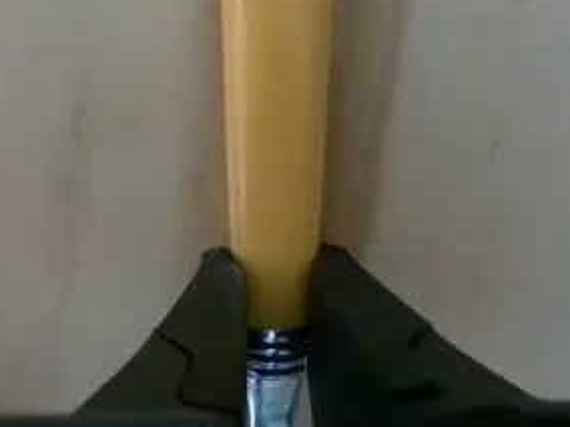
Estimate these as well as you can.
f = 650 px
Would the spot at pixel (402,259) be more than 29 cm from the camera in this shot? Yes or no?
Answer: No.
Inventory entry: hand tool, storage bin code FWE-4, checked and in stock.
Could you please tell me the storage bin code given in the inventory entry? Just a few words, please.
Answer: Bin code FWE-4.
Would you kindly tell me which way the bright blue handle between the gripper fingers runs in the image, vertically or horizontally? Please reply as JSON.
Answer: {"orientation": "vertical", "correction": "The handle is yellow, not bright blue."}
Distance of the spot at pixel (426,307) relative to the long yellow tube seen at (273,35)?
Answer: About 5.7 cm.
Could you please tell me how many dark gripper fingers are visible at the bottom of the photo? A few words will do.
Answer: Two gripper fingers.
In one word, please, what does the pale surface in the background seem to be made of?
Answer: Wood
